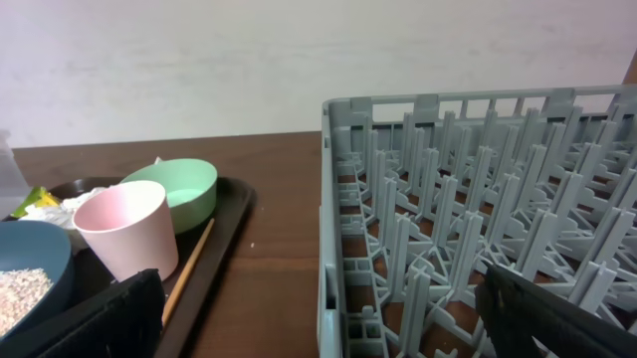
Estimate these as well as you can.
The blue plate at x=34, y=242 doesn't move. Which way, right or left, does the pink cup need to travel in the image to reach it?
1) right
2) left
2) left
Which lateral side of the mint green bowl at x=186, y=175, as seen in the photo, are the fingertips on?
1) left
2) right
2) right
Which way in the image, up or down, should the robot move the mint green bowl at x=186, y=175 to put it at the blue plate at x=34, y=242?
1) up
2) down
2) down
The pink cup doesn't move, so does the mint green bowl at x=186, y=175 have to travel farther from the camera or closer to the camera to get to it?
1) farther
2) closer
2) closer
